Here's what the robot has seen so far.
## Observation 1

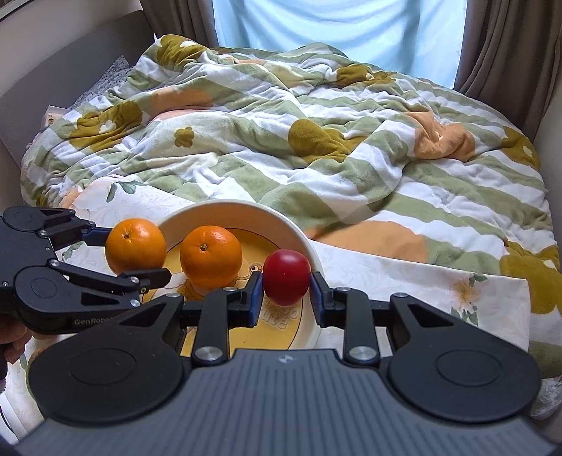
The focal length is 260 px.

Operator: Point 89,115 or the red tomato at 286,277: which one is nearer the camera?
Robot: the red tomato at 286,277
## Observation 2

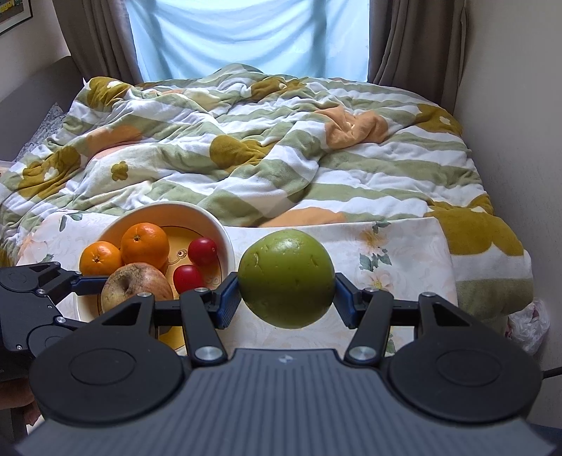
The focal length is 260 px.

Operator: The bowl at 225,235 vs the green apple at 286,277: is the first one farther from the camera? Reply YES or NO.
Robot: YES
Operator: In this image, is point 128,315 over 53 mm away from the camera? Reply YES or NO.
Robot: YES
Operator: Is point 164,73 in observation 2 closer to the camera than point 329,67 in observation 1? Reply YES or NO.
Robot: NO
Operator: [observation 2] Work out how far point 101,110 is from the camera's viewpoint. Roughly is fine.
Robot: 809 mm
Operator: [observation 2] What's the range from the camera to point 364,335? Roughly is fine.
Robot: 66 mm
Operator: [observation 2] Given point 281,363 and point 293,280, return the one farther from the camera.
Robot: point 293,280
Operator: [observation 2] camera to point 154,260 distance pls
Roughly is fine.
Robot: 242 mm
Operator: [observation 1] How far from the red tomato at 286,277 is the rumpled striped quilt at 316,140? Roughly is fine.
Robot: 495 mm
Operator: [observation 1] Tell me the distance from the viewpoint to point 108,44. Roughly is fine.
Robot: 928 mm
